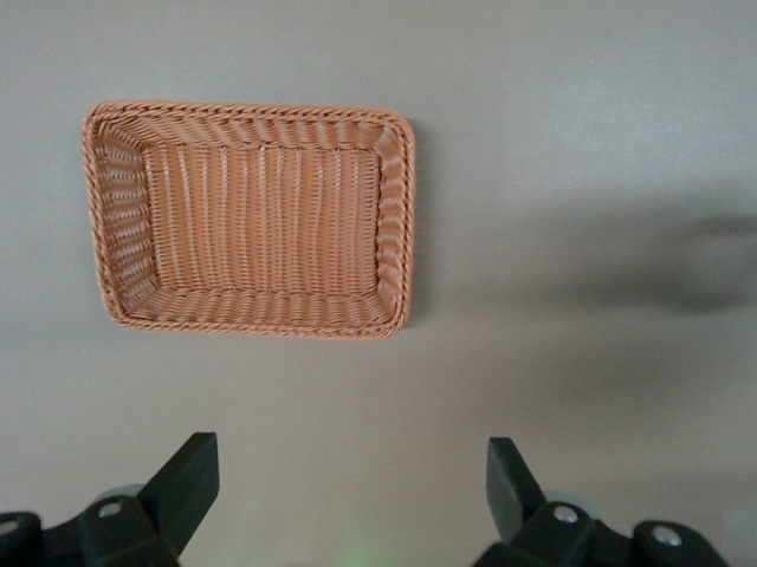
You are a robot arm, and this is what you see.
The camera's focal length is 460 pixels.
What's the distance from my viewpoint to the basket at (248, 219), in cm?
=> 54.7
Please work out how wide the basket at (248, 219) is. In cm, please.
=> 24.4
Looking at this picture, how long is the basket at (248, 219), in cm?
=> 34.7
